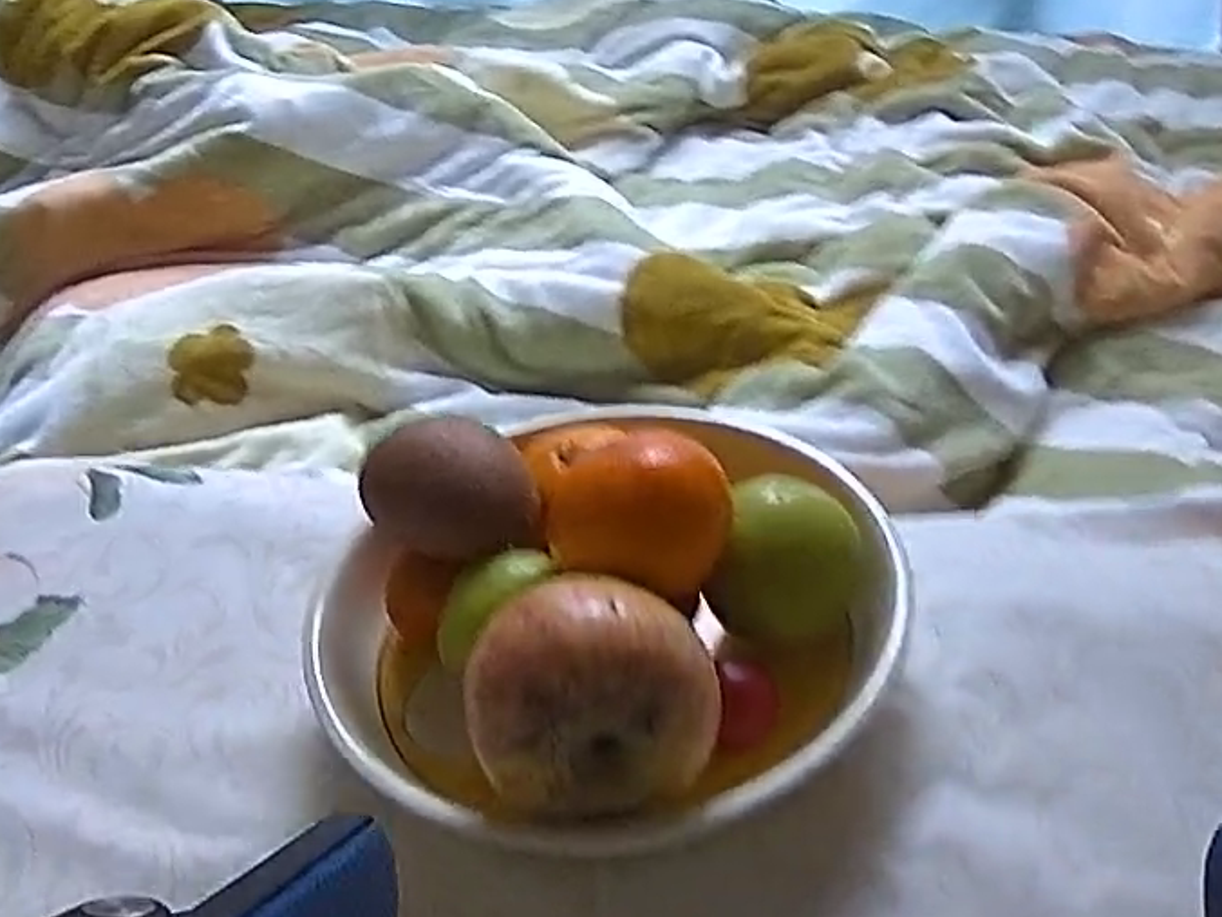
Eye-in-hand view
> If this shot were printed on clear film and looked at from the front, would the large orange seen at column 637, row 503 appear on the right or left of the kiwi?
right
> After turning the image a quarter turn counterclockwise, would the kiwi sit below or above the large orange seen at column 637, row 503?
below
